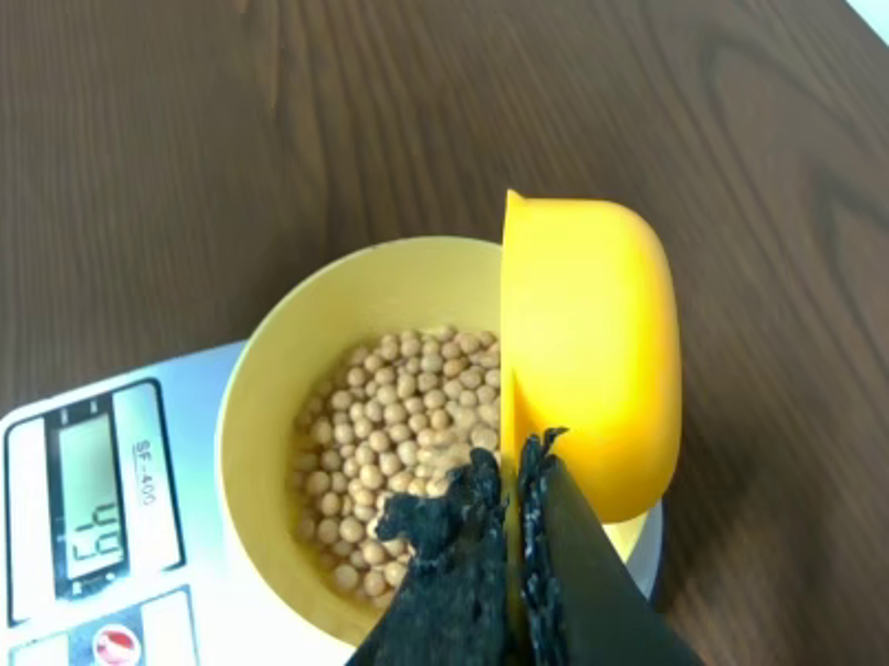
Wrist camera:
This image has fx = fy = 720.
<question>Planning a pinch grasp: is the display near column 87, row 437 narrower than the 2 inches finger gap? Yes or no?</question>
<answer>Yes.</answer>
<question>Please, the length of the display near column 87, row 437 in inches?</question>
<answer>2.0</answer>
